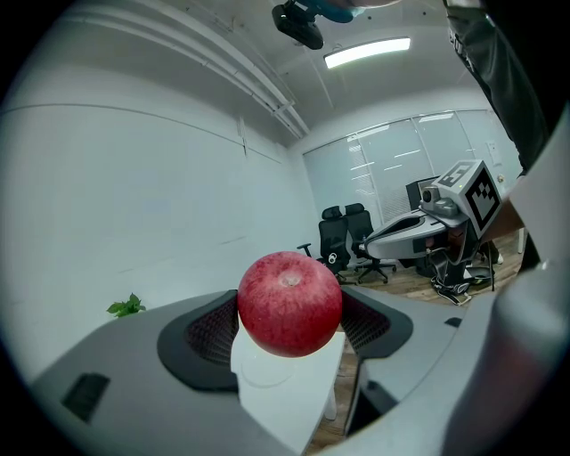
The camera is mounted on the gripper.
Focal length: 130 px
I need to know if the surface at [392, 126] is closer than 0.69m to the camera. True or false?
False

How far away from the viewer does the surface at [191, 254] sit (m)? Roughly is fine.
About 0.8m.

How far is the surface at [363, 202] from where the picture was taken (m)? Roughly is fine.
2.0m, roughly.

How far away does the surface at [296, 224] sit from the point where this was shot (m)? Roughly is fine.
The surface at [296, 224] sits about 2.1m away.

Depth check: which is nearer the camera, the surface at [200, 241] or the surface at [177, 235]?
The surface at [177, 235] is the nearer one.

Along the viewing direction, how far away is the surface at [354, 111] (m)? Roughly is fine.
I'd say 1.7m.

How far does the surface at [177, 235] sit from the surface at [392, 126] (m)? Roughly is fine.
It's about 3.1m.

